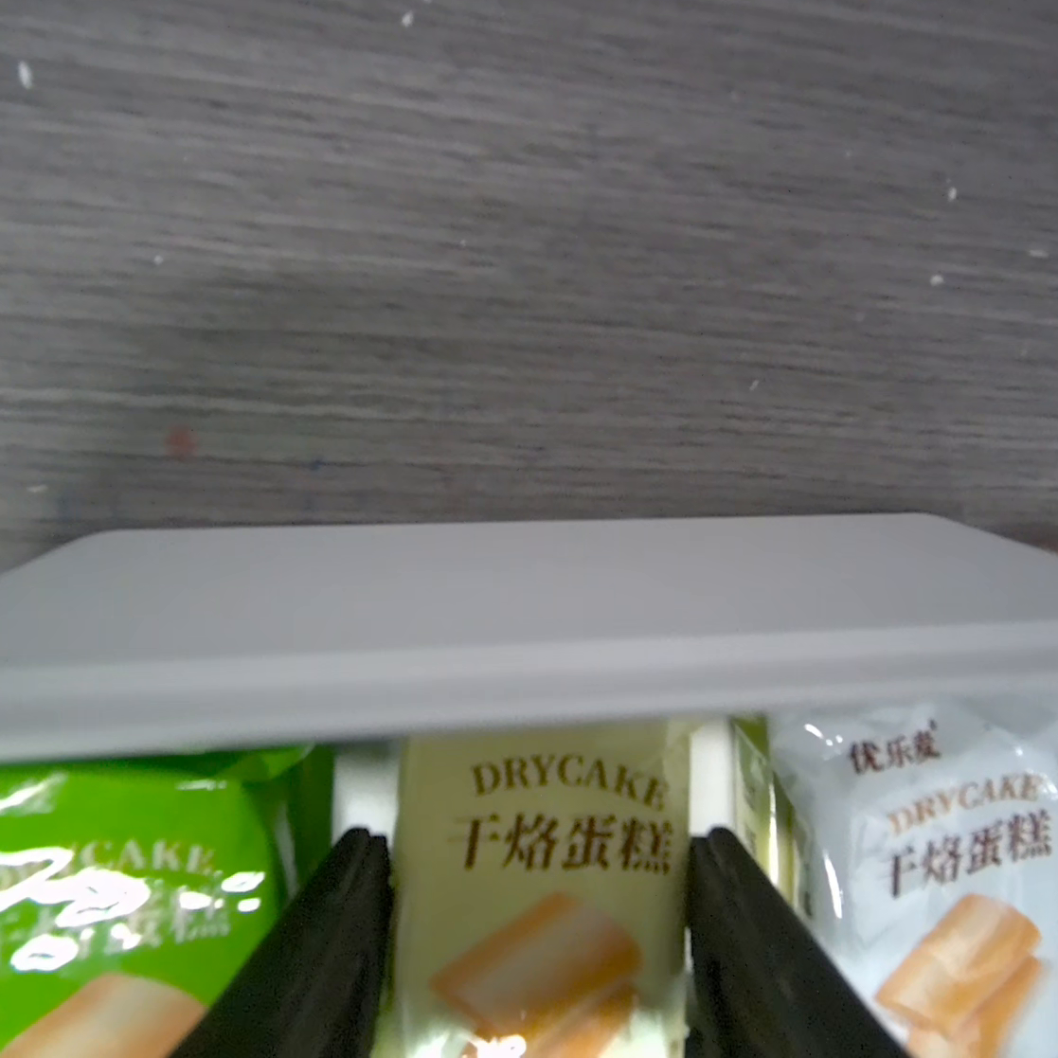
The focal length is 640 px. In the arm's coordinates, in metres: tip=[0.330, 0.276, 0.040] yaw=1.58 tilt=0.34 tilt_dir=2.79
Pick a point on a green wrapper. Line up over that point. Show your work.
Green wrapper: pixel (88, 894)
Spot straight below the gripper: (562, 856)
Error right in the image ≈ -0.059 m
Error up in the image ≈ 0.009 m (measured parallel to the ground, though from here the point appears below the landing spot)
Image right, in the arm's axes = (cos(yaw), sin(yaw)) = (cos(1.58), sin(1.58)) = (-0.009, 1.000)
Image up, in the arm's axes = (-sin(yaw), cos(yaw)) = (-1.000, -0.009)
Move = error right × image right + error up × image up = -0.059 × (-0.009, 1.000) + 0.009 × (-1.000, -0.009) = (-0.008, -0.059) m
Goal = tip + move = (0.330, 0.276) + (-0.008, -0.059) = (0.322, 0.217) m
Distance to move = √((-0.008)² + (-0.059)²) = 0.060 m
Lined up before moving (within 0.02 m)? 0.060 ≥ 0.02, so no
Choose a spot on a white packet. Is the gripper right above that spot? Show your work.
White packet: pixel (945, 866)
Spot straight below the gripper: (562, 856)
Error right in the image ≈ 0.058 m
Error up in the image ≈ -0.003 m
Image right, in the arm's axes = (cos(yaw), sin(yaw)) = (cos(1.58), sin(1.58)) = (-0.009, 1.000)
Image up, in the arm's axes = (-sin(yaw), cos(yaw)) = (-1.000, -0.009)
Move = error right × image right + error up × image up = 0.058 × (-0.009, 1.000) + (-0.003) × (-1.000, -0.009) = (0.002, 0.058) m
Goal = tip + move = (0.330, 0.276) + (0.002, 0.058) = (0.332, 0.334) m
Distance to move = √(0.002² + 0.058²) = 0.058 m
Lined up (within 0.02 m)? 0.058 ≥ 0.02, so no
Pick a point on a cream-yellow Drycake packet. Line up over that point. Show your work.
Cream-yellow Drycake packet: pixel (538, 913)
Spot straight below the gripper: (562, 856)
Error right in the image ≈ -0.006 m
Error up in the image ≈ 0.012 m (measured parallel to the ground, though from here the point appears below the landing spot)
Image right, in the arm's axes = (cos(yaw), sin(yaw)) = (cos(1.58), sin(1.58)) = (-0.009, 1.000)
Image up, in the arm's axes = (-sin(yaw), cos(yaw)) = (-1.000, -0.009)
Move = error right × image right + error up × image up = -0.006 × (-0.009, 1.000) + 0.012 × (-1.000, -0.009) = (-0.012, -0.006) m
Goal = tip + move = (0.330, 0.276) + (-0.012, -0.006) = (0.318, 0.270) m
Distance to move = √((-0.012)² + (-0.006)²) = 0.013 m
Lined up before moving (within 0.02 m)? 0.013 < 0.02, so yes
